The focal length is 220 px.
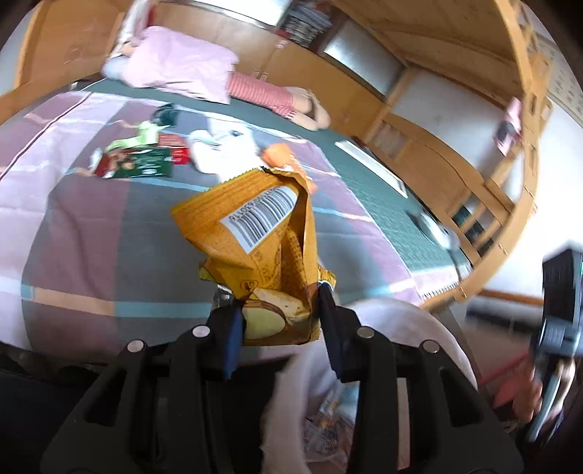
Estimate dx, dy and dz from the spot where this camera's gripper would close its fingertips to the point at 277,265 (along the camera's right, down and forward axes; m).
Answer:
(-0.002, -0.020, -0.028)

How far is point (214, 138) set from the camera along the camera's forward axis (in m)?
0.460

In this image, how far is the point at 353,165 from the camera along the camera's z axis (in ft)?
3.337

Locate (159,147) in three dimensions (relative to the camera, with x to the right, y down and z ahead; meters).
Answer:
(-0.204, -0.144, 0.311)

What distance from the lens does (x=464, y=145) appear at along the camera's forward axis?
1064mm

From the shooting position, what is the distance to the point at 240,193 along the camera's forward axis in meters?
0.103

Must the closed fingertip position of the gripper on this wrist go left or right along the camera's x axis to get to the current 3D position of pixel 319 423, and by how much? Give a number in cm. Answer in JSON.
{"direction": "right", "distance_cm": 4.1}

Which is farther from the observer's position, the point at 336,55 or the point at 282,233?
the point at 336,55

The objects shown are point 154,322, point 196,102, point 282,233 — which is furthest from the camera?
point 196,102

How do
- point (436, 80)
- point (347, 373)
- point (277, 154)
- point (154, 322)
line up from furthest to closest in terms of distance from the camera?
point (436, 80)
point (277, 154)
point (154, 322)
point (347, 373)

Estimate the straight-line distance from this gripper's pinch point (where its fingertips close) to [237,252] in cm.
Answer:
5.3

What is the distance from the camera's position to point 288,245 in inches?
4.18

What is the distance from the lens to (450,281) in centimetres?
65.7

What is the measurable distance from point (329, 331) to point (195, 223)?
0.238 feet

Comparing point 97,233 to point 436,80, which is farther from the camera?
point 436,80

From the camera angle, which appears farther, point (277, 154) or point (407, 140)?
point (407, 140)

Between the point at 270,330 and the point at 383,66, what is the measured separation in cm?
213.8

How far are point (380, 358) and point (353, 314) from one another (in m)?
0.031

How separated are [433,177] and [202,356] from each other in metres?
1.647

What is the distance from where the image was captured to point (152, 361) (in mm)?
61

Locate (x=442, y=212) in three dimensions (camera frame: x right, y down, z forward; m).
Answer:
(1.043, -0.144, 1.182)

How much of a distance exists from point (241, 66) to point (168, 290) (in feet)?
4.923

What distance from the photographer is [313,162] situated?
0.711 meters

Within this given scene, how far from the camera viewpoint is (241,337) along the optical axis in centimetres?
8.9

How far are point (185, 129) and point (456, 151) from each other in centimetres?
161.7

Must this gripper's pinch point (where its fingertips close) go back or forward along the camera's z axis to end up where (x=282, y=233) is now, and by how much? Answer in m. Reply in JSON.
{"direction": "back", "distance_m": 0.024}

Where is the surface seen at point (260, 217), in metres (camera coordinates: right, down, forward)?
(-0.010, -0.008, 0.100)
